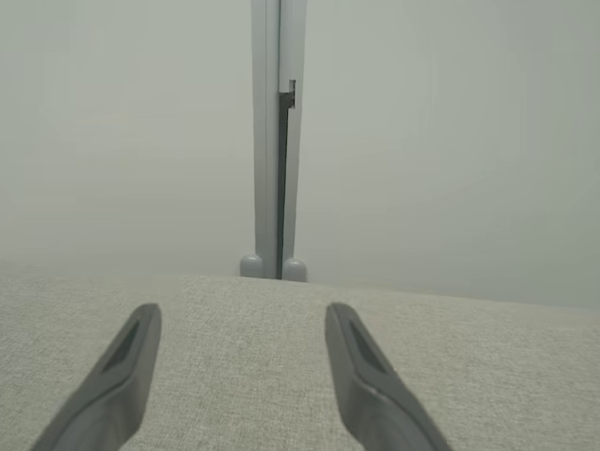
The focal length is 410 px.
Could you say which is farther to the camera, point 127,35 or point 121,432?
point 127,35

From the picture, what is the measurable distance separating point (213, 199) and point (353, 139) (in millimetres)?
226

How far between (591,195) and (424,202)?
0.200 m

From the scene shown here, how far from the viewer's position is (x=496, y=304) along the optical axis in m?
0.331

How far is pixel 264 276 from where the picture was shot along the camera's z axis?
2.237 feet

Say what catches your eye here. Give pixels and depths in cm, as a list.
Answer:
- grey upright post [271, 110]: 59.6 cm
- pale wall [36, 111]: 61.7 cm

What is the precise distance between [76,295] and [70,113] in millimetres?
433

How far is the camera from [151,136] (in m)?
0.617

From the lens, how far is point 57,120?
0.619 metres

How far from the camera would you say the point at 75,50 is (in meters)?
0.581

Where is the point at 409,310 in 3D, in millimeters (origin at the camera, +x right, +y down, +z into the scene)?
(79, 63, 307)

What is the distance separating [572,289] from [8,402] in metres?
0.697

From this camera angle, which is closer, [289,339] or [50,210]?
[289,339]

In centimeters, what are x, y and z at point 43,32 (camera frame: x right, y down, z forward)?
(-37.0, -28.1, 57.5)

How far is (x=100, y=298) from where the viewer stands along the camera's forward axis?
0.949 ft

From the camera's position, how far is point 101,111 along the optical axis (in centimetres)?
60.8

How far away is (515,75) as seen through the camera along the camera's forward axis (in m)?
0.547

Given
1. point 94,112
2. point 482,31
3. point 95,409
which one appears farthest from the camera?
point 94,112
